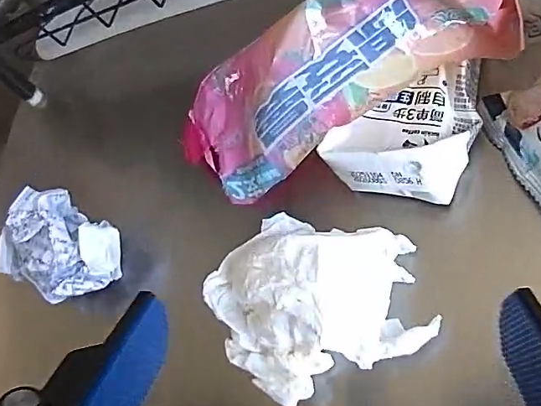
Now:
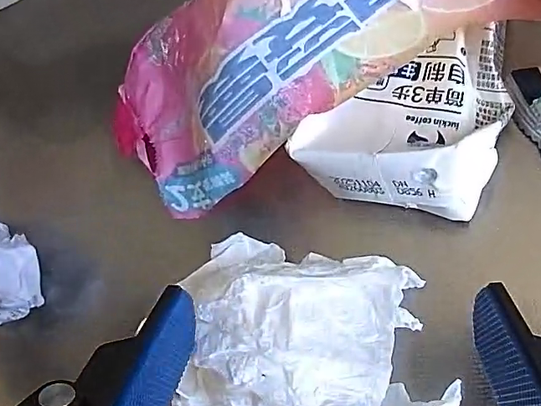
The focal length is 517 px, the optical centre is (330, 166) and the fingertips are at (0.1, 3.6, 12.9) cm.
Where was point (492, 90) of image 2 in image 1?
[465, 109]
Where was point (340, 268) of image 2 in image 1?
[353, 237]
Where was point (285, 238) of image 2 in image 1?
[314, 216]
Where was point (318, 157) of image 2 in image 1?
[338, 156]
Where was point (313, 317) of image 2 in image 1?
[332, 272]
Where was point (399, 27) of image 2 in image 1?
[397, 66]
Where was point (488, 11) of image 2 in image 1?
[461, 53]
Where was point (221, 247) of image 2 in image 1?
[269, 222]
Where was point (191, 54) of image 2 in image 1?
[248, 86]
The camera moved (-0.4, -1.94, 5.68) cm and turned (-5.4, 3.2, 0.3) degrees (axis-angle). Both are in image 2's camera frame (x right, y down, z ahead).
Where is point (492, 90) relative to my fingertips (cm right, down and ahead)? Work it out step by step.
Same point in image 1: (465, 109)
Lens distortion: small
Without the rotation = (465, 109) rotated by (5.4, -3.2, -0.3) degrees = (436, 59)
Shift in x = 436 - 492 = -56 px
Pixels from centre = 436 - 330 = 106 px
Depth = (focal length · move right - pixels from centre · move ahead) / shift = (517 · (-0.4) - 106 · 5.68) / (-56) = (-206.8 - 602.08) / (-56) = -808.88 / (-56) = 14.4 cm
Right of the camera ≈ 4.7 cm
Down from the camera ≈ -2.2 cm
From the fingertips = (right, down, depth) - fingertips = (4.7, -2.2, 14.4) - (0.1, 3.6, 12.9) = (4.6, -5.8, 1.5) cm
Would the fingertips close on that exact spot? no
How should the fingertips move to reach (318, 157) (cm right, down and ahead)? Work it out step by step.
Same point in image 1: (338, 156)
Lens distortion: small
Without the rotation = (338, 156) rotated by (5.4, -3.2, -0.3) degrees = (309, 107)
Shift in y = 107 - 157 = -50 px
Pixels from centre = 107 - 166 = -59 px
Depth = (focal length · move down - pixels from centre · move ahead) / shift = (517 · (-1.94) - (-59) · 5.68) / (-50) = (-1002.98 - (-335.12)) / (-50) = -667.86 / (-50) = 13.4 cm
Right of the camera = (x - centre x) · depth / focal length = (318 - 330) · 13.4 / 517 = -0.3 cm
Down from the camera = (y - centre y) · depth / focal length = (157 - 166) · 13.4 / 517 = -0.2 cm
From the fingertips = (right, down, depth) - fingertips = (-0.3, -0.2, 13.4) - (0.1, 3.6, 12.9) = (-0.4, -3.8, 0.5) cm
Would the fingertips close on that exact spot? no
